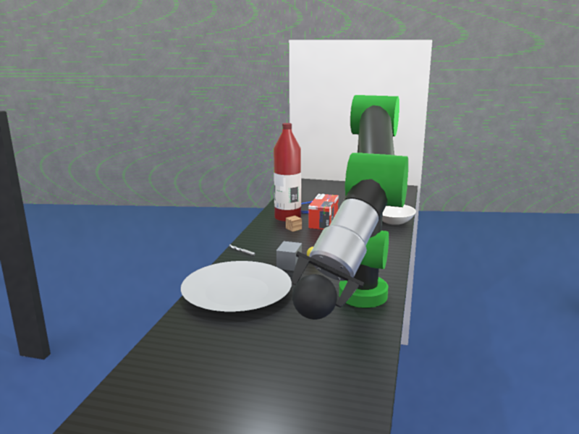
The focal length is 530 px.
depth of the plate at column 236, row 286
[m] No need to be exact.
1.3 m
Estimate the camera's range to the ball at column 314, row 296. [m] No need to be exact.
0.8 m
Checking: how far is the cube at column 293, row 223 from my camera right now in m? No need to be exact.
1.6 m
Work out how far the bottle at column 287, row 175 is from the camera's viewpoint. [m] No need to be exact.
1.7 m
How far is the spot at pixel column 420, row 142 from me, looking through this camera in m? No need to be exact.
2.1 m
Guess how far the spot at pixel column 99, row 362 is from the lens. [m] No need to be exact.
2.3 m
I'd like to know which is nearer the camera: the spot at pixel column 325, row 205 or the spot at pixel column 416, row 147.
the spot at pixel column 325, row 205
